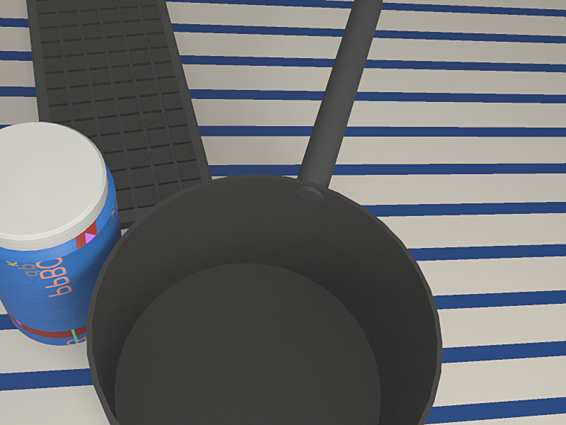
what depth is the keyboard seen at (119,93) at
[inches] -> 22.2 inches.
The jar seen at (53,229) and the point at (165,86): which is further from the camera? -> The point at (165,86).
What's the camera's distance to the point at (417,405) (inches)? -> 14.5 inches.
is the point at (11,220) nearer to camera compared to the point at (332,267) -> Yes.
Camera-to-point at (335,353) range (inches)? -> 18.7 inches.
